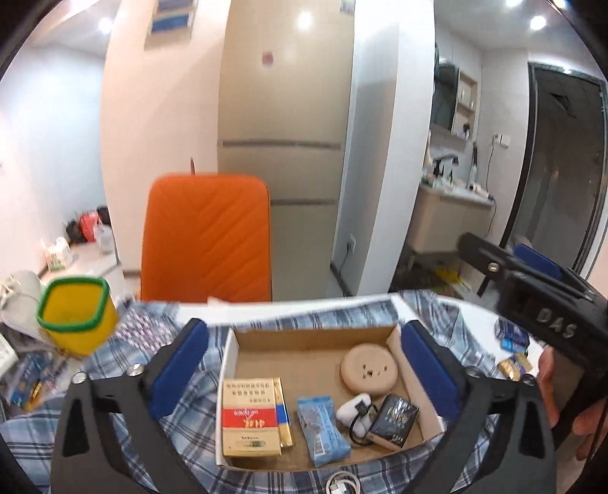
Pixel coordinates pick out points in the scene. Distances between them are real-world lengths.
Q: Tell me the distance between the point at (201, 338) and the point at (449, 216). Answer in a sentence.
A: It's about 1.498 m.
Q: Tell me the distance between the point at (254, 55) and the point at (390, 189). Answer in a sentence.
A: It's about 0.876 m.
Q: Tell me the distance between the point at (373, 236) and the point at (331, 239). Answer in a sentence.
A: It's about 0.278 m.
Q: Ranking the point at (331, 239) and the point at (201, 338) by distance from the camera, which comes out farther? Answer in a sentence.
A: The point at (331, 239) is more distant.
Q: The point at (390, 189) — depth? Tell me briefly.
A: 1.087 m from the camera.
